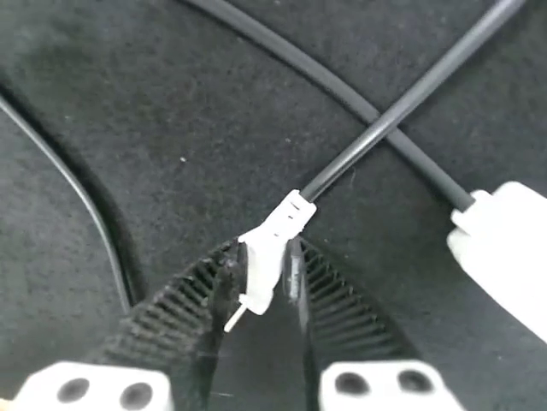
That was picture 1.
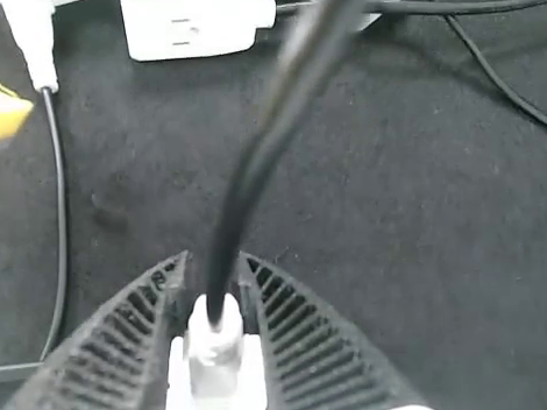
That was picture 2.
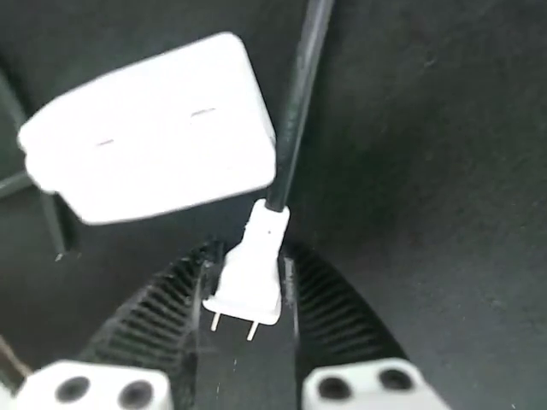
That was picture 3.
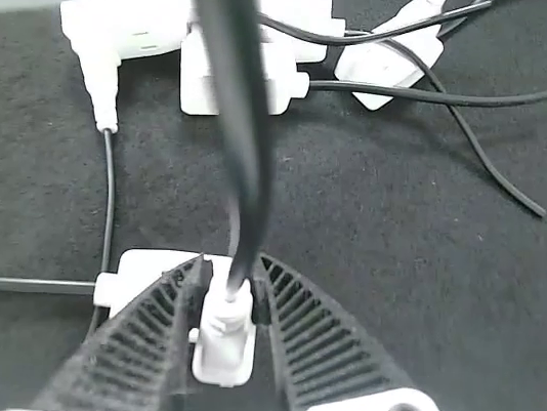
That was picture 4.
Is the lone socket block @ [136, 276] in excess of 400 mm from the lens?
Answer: no
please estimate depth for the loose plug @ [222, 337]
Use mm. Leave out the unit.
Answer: 114
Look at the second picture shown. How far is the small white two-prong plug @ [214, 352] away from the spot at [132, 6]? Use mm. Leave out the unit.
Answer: 126
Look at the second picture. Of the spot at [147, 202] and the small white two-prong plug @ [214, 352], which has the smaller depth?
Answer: small white two-prong plug @ [214, 352]
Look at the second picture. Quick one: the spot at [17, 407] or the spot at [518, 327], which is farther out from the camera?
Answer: spot at [518, 327]
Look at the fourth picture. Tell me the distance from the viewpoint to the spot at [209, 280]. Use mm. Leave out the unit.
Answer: 120
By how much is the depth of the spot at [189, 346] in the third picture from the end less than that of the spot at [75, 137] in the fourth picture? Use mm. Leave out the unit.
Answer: 81
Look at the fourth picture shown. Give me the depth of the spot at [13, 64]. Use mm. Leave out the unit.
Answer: 203
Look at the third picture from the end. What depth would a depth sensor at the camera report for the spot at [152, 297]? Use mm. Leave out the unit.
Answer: 109
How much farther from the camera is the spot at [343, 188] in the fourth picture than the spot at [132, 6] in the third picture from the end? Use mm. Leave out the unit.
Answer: 29
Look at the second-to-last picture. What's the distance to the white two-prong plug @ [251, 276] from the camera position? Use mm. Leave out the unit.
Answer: 114
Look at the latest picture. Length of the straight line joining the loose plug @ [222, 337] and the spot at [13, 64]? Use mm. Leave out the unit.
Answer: 165
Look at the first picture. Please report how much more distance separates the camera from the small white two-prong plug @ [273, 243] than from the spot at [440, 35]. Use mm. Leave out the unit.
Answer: 24
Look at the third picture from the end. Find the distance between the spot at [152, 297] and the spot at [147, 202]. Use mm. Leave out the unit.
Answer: 80
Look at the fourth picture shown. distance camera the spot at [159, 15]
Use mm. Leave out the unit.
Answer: 193
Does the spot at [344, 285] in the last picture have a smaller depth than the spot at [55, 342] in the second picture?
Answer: no
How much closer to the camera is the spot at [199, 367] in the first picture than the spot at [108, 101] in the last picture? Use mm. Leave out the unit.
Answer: 103
